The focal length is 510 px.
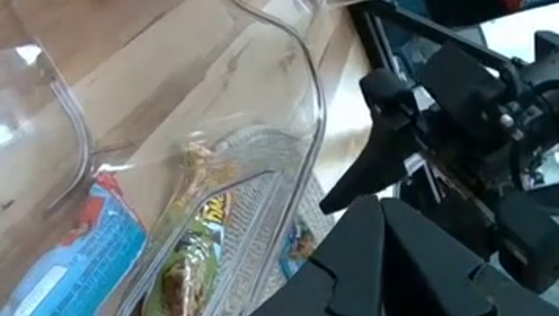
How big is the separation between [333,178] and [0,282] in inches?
13.15

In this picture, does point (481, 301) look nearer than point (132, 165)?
Yes

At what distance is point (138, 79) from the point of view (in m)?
0.266

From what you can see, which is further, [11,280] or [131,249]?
[131,249]

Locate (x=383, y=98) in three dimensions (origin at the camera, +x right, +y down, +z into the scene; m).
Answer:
(0.074, -0.042, 0.350)

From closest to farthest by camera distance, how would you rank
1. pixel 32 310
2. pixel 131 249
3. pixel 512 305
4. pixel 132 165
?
pixel 512 305
pixel 32 310
pixel 131 249
pixel 132 165

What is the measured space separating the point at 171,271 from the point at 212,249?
0.111 feet

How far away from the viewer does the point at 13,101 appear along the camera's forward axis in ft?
0.659

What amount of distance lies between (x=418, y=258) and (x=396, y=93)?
0.951 ft

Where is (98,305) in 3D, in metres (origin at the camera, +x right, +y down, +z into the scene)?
(-0.064, 0.053, 0.193)

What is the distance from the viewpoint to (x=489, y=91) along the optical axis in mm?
285

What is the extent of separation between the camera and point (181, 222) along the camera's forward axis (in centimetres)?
25.3

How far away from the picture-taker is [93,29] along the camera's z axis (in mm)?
247

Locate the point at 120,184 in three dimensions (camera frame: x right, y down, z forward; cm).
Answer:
(-7.0, 1.2, 23.6)

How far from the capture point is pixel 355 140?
56.9 cm

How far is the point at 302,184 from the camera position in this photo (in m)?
0.394

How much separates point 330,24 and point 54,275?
1.543 feet

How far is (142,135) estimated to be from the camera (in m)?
0.257

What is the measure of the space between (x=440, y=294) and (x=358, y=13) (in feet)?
2.198

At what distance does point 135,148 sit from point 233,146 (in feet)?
0.268

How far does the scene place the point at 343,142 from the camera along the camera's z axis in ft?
1.732

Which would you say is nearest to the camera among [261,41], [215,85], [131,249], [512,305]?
[512,305]

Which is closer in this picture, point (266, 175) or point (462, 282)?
point (462, 282)
